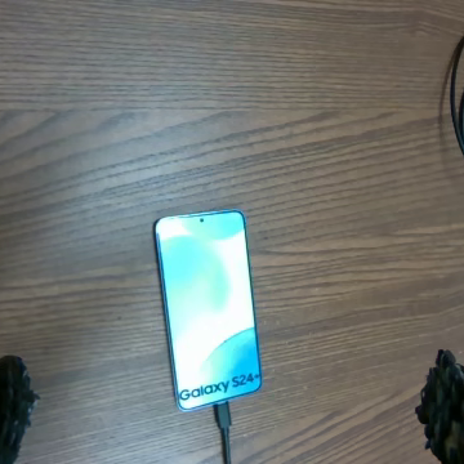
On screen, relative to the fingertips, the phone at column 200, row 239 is higher.
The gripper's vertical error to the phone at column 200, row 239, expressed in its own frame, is 3.2 inches down.
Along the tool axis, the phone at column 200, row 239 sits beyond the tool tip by 9.1 inches.
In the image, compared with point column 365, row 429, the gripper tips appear higher.
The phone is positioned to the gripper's left.
